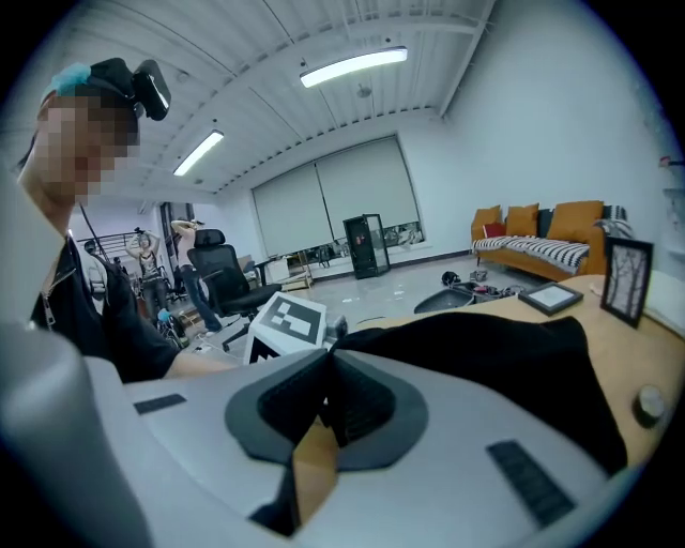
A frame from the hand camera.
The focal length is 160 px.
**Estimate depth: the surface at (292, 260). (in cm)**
334.6

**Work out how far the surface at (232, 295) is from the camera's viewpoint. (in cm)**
136.3

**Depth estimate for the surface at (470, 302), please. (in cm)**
85.2

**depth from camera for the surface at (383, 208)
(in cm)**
279.8

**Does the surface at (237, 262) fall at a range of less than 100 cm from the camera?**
no

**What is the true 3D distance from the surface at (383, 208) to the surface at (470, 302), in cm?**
239.4

